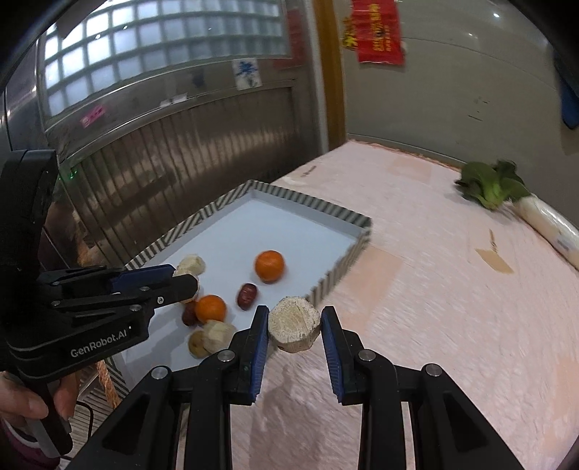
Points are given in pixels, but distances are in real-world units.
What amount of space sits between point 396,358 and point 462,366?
0.242 feet

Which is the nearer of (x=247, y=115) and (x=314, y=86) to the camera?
(x=247, y=115)

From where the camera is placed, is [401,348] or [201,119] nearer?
[401,348]

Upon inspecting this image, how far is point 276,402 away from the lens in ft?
0.52

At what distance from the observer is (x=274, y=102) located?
1.654 ft

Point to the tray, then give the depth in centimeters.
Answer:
[338,273], 22.7 centimeters

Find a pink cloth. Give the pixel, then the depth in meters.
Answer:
(452, 289), 0.209 meters

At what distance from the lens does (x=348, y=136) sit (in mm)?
749

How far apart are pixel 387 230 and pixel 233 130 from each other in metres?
0.42

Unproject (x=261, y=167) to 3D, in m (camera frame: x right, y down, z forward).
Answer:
(-0.081, -0.249, 0.583)

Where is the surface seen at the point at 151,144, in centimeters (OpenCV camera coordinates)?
(-26.8, -21.6, 32.8)

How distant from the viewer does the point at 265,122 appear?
51.7 cm

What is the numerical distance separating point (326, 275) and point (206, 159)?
40.4 cm

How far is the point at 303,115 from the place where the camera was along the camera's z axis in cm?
60.8

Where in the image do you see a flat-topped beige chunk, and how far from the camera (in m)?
(294, 324), 0.110 m

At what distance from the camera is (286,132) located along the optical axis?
59.2cm

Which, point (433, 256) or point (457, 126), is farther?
point (457, 126)

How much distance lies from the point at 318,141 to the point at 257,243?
23.35 inches

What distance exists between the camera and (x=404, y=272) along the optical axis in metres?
0.24

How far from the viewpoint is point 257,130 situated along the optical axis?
512 millimetres
